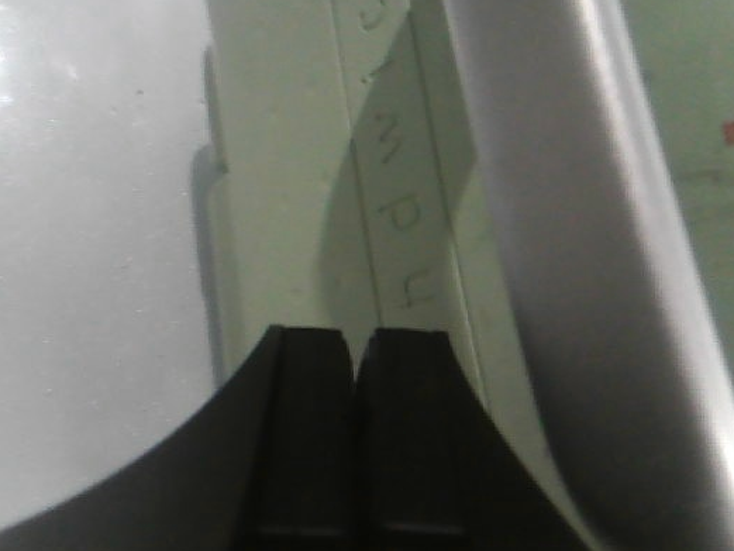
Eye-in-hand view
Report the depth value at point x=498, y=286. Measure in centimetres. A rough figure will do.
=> 14 cm
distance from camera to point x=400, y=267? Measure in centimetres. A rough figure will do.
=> 16 cm
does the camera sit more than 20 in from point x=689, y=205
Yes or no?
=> No
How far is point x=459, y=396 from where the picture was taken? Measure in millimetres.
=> 97 mm
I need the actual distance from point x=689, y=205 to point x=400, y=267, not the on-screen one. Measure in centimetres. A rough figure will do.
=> 7 cm
